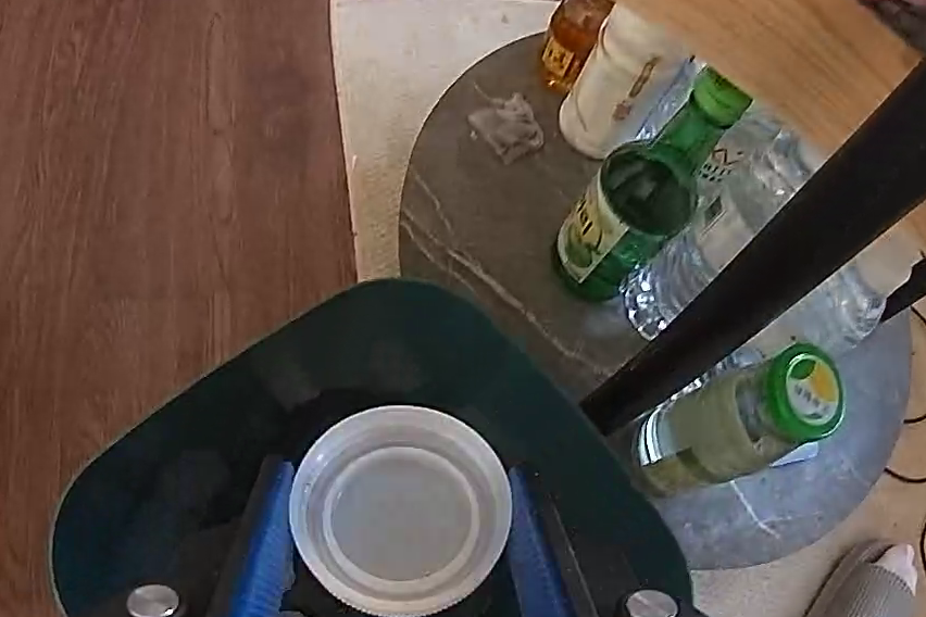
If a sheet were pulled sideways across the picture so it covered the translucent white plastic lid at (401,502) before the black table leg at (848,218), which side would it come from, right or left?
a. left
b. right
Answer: a
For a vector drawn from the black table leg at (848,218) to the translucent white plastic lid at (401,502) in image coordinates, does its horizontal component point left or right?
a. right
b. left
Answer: b
